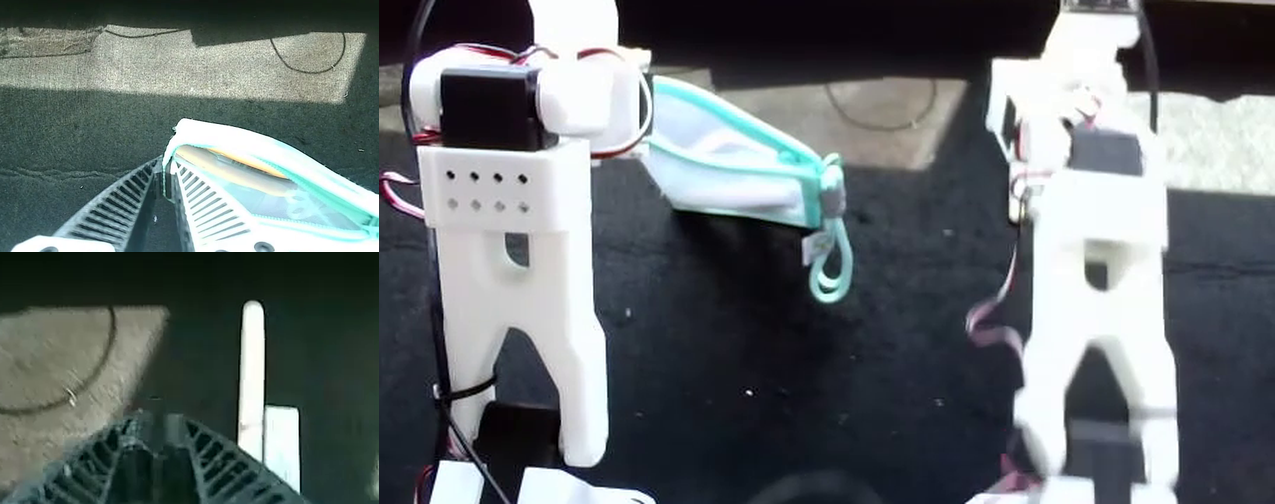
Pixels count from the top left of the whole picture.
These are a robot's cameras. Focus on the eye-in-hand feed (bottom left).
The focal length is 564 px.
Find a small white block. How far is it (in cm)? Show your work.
Location: (281, 437)
Edges: (264, 449), (299, 449)
Span in pixels = 299 - 264 = 35 px
True span ≈ 1.8 cm
Depth = focal length * true span / span in pixels = 564 * 1.8 / 35 = 29.0 cm
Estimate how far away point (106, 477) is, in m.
0.11
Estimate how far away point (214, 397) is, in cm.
30.5
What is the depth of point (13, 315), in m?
0.33
